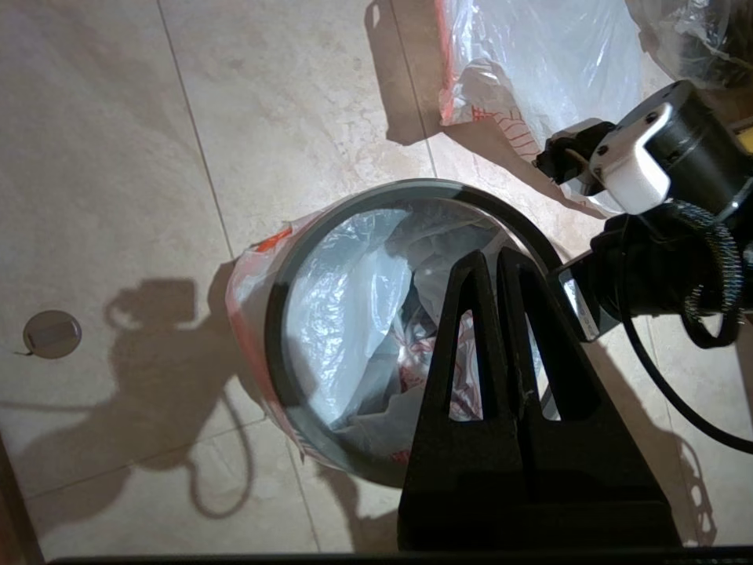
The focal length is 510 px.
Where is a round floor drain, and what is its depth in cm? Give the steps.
Pixel: (50, 328)
Edge pixels: (52, 310), (52, 358)
Apparent span = 358 - 310 = 48 px
Physical span: about 5.9 cm
Distance = focal length * physical span / apparent span = 510 * 5.9 / 48 = 62.7 cm
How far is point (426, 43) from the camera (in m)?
0.770
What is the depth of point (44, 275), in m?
0.630
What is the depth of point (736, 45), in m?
0.787
